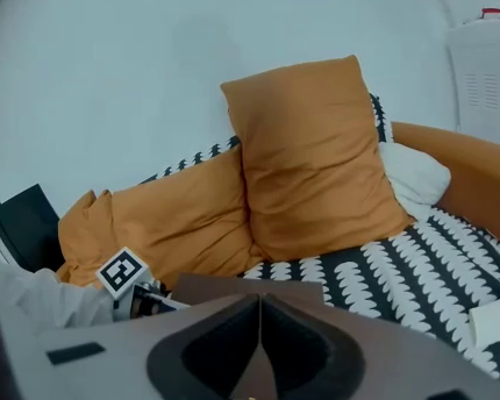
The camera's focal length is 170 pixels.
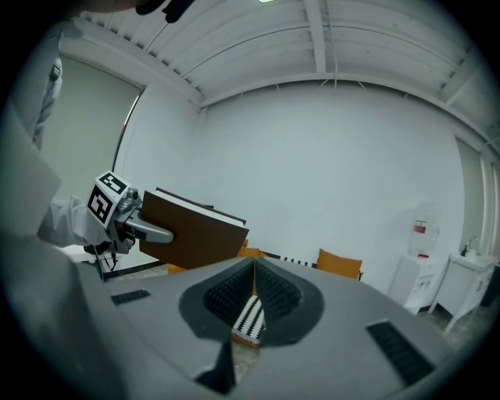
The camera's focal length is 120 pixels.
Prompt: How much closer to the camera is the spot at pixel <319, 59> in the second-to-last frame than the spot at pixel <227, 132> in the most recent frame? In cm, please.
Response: 104.6 cm

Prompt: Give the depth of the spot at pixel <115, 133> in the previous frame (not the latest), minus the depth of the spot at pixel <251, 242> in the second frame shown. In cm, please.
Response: -63.0 cm

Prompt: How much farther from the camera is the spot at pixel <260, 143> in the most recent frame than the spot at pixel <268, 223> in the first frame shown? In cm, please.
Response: 87.8 cm

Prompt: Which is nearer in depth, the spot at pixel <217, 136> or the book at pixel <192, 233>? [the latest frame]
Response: the book at pixel <192, 233>

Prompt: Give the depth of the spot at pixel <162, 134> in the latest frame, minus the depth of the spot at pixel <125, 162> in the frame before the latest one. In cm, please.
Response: 67.9 cm

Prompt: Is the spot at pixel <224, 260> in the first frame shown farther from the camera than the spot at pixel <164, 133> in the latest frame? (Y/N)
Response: N

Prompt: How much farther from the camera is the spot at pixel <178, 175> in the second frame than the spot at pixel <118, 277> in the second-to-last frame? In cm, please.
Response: 144.7 cm

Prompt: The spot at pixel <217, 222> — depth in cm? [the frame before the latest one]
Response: 44.5 cm

